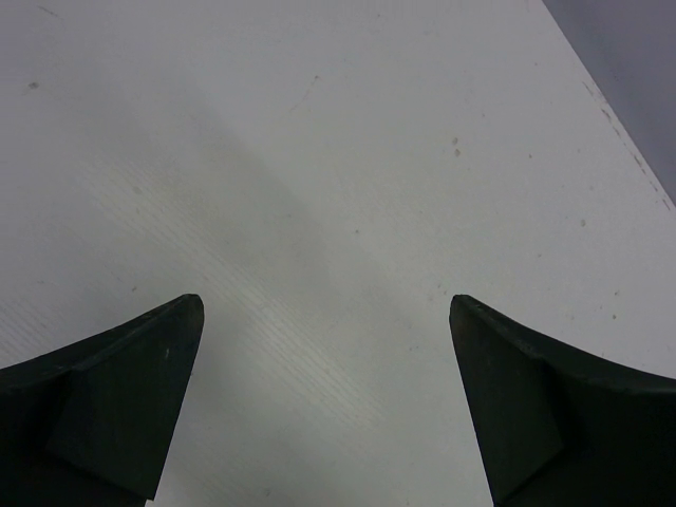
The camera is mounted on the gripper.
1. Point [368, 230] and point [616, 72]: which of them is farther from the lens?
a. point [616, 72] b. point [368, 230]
a
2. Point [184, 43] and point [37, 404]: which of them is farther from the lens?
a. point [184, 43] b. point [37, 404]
a
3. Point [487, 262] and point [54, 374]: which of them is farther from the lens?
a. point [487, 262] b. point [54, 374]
a
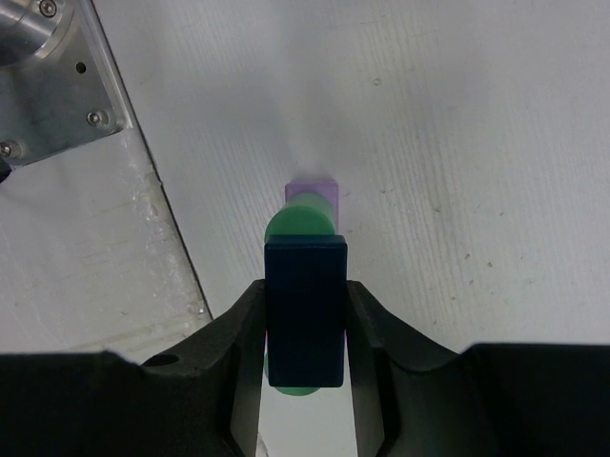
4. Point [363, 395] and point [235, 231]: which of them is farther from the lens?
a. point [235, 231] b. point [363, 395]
a
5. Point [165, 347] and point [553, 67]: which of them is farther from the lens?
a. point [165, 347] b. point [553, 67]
a
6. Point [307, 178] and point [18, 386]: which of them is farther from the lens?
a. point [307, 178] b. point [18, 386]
a
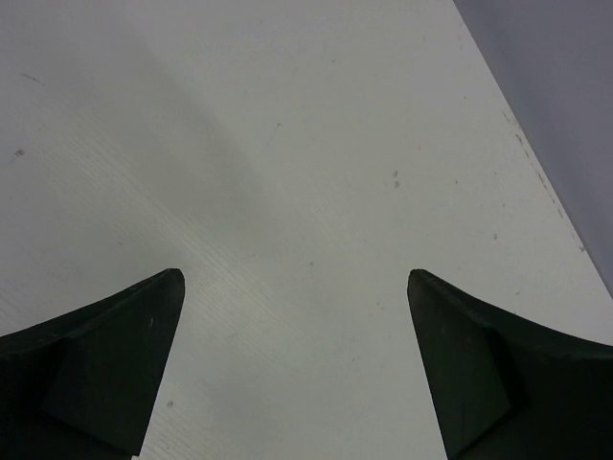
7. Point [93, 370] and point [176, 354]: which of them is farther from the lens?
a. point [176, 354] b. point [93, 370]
a
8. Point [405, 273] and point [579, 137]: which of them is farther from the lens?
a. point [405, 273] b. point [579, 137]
b
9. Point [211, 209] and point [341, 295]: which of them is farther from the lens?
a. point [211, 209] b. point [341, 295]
b
